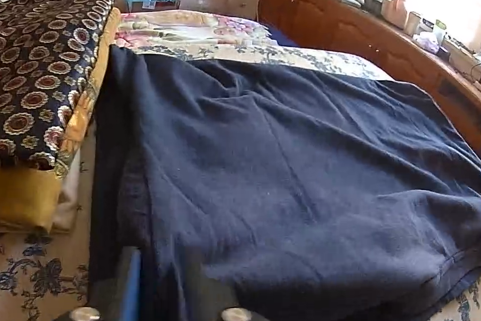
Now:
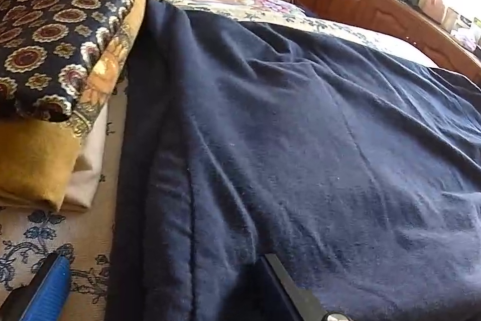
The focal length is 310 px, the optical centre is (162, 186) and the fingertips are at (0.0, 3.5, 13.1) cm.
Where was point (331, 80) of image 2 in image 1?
[271, 109]
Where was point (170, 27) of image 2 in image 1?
[129, 73]
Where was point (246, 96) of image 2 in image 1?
[192, 133]
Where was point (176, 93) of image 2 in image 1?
[134, 133]
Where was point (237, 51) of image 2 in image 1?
[186, 91]
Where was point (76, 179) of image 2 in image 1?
[60, 209]
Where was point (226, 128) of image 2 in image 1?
[175, 163]
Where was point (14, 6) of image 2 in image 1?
[0, 67]
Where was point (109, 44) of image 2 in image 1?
[79, 100]
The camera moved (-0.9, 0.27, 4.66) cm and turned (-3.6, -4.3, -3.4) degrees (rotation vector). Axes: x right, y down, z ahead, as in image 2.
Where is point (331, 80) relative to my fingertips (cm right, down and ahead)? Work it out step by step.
Match in image 1: (271, 109)
Lens distortion: too large to triangulate
Estimated depth: about 20.9 cm
Right of the camera: about 13.5 cm
Down from the camera: about -8.5 cm
Offset = (right, down, depth) - fingertips = (13.5, -8.5, 20.9) - (0.0, 3.5, 13.1) = (13.5, -12.0, 7.8) cm
Between the fingers? no
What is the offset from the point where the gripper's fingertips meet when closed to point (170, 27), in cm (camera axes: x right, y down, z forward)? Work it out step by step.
Match in image 1: (129, 73)
Lens distortion: too large to triangulate
Estimated depth: about 21.2 cm
Right of the camera: about 0.6 cm
Down from the camera: about -12.0 cm
Offset = (right, down, depth) - fingertips = (0.6, -12.0, 21.2) - (0.0, 3.5, 13.1) = (0.6, -15.5, 8.1) cm
Between the fingers? no
